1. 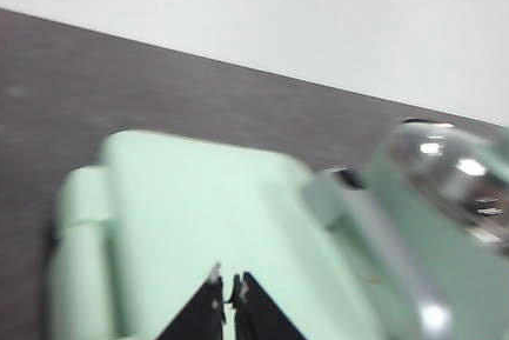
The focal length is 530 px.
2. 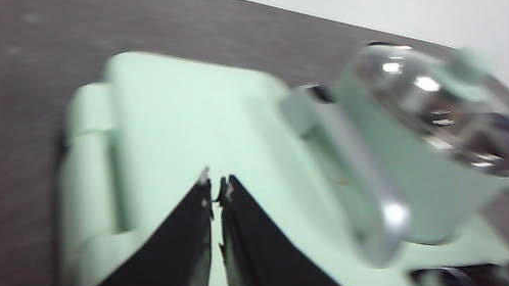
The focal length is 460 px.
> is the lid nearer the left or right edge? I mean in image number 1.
Right
